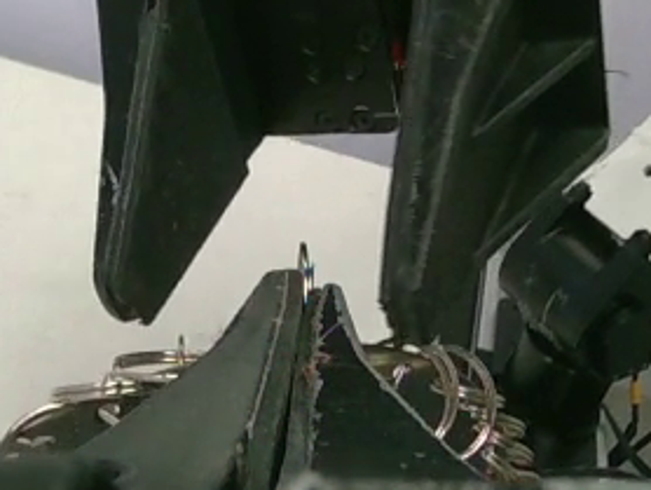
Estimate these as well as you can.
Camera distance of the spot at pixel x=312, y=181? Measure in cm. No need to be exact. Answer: 76
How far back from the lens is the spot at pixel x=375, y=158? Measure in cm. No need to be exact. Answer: 85
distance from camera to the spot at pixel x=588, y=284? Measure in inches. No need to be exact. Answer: 19
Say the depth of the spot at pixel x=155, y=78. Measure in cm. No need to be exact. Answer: 19
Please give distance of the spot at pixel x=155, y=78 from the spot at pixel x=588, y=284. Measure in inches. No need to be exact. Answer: 14
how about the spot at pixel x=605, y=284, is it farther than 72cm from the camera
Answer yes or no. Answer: no
